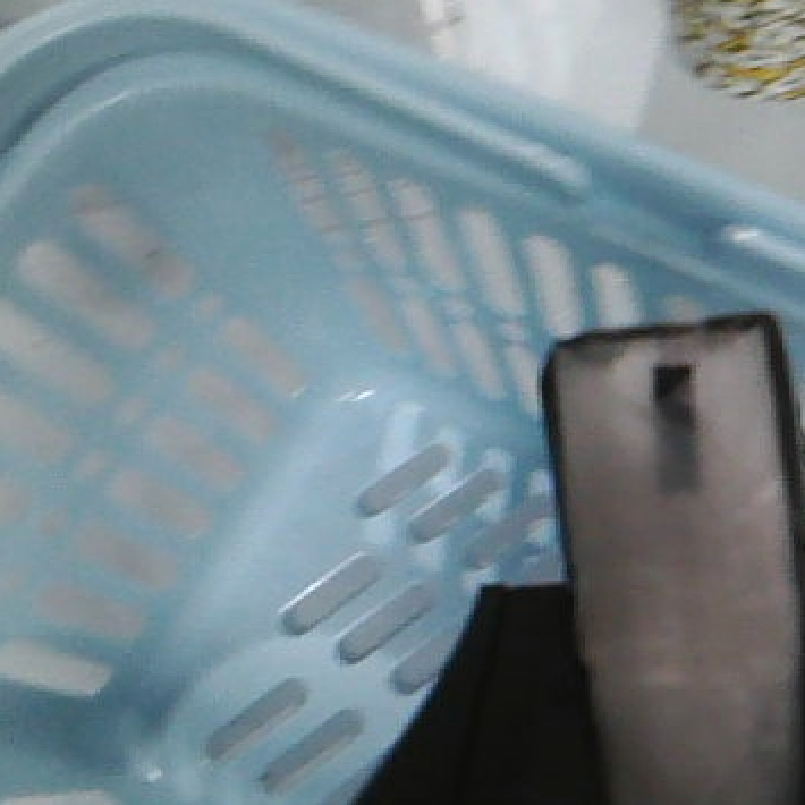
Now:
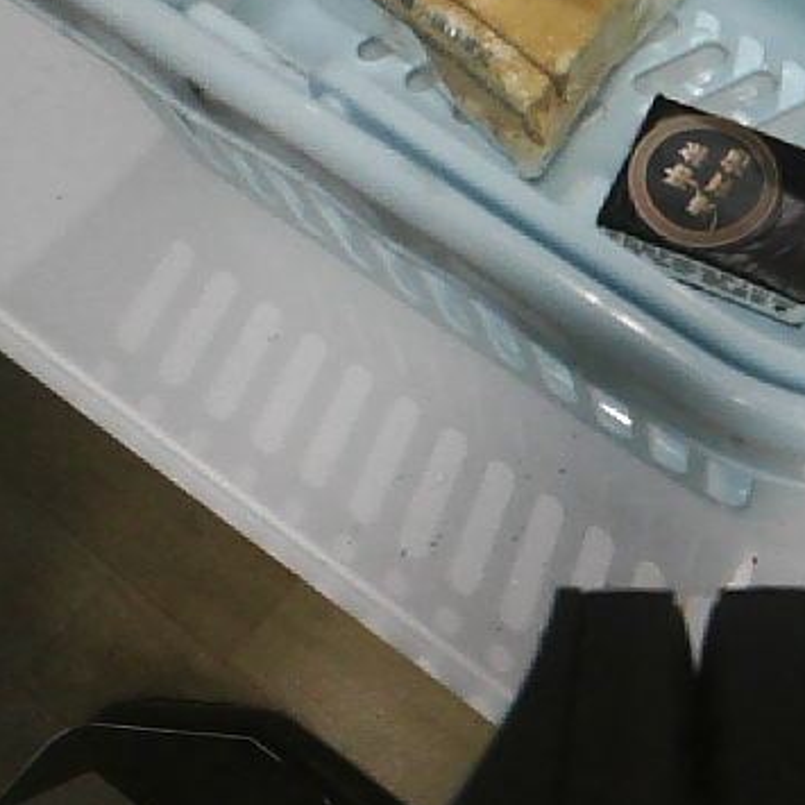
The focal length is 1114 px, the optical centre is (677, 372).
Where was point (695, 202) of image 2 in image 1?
out of view
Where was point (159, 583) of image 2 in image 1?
out of view
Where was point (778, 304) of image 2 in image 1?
out of view
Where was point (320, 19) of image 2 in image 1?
[226, 598]
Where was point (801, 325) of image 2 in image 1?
out of view
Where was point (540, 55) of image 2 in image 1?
hidden
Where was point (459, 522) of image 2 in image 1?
out of view
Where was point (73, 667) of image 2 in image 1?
out of view
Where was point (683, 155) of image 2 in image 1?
hidden
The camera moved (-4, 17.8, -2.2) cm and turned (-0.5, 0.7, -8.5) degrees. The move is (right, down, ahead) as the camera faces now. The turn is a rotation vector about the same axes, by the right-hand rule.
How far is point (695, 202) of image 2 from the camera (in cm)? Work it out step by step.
Match in image 1: out of view, so can't triangulate
Estimated depth: about 35.6 cm
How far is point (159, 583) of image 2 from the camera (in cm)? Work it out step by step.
Match in image 1: out of view, so can't triangulate
Estimated depth: about 108.8 cm
